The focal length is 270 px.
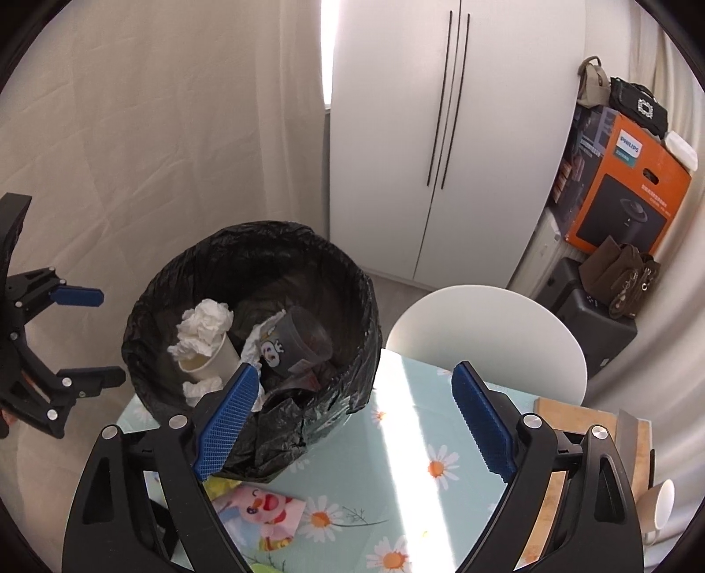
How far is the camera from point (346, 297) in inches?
11.55

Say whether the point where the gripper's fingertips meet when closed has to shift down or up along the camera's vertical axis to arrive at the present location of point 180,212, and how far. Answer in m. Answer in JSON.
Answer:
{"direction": "up", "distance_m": 0.230}

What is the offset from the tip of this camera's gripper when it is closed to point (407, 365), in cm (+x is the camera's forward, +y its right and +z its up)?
(25.8, 8.2, -7.0)

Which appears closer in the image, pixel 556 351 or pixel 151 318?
pixel 151 318

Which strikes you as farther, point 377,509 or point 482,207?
point 482,207

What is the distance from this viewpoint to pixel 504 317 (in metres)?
0.398

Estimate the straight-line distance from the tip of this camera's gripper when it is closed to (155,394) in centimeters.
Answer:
17.4

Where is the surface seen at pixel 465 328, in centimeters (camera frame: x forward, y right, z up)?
(41.9, 18.8, -5.8)

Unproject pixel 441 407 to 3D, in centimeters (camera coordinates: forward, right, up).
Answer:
(34.0, 12.6, -15.8)

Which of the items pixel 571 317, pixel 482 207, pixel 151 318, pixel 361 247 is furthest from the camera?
pixel 361 247

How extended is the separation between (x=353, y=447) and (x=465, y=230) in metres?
1.098

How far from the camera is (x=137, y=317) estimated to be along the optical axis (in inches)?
8.07

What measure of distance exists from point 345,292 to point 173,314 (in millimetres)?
203

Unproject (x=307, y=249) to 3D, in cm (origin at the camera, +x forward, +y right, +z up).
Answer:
(30.4, -5.0, 5.0)

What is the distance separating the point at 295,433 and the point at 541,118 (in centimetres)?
117.1

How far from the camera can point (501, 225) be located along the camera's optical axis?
3.439 feet

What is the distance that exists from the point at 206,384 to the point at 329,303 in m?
0.179

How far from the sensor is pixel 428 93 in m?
0.797

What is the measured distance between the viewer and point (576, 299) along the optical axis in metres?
0.650

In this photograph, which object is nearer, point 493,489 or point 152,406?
point 152,406

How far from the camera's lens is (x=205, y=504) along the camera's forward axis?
0.041 meters

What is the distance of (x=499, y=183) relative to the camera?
93.1 centimetres

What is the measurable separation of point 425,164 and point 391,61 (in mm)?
466

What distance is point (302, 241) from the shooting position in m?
0.297

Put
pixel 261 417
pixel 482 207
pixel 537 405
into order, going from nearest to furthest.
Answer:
pixel 261 417 < pixel 537 405 < pixel 482 207

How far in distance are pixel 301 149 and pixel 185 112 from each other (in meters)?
0.558

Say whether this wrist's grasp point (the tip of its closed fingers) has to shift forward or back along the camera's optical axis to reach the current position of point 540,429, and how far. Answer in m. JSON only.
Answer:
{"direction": "back", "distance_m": 0.068}
